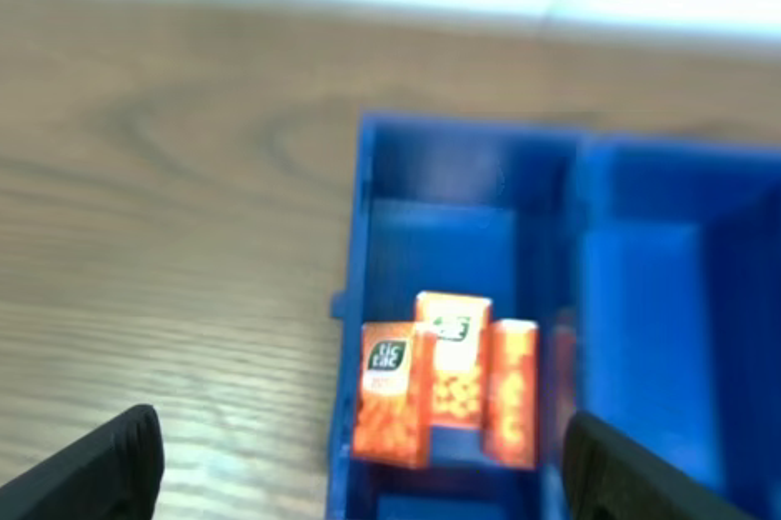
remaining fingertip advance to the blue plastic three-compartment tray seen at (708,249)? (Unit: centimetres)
Roughly 19.7 cm
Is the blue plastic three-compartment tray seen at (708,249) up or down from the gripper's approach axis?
Down
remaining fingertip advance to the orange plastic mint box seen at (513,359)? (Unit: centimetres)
Roughly 13.9 cm
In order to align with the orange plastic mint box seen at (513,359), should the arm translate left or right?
Right
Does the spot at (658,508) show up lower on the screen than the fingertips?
Yes
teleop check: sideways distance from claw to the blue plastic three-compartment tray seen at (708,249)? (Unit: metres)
Right 0.179 m
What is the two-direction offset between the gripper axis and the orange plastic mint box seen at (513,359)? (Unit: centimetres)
Right 6.8 cm, down 8.8 cm
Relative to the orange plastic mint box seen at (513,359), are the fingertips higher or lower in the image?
Lower
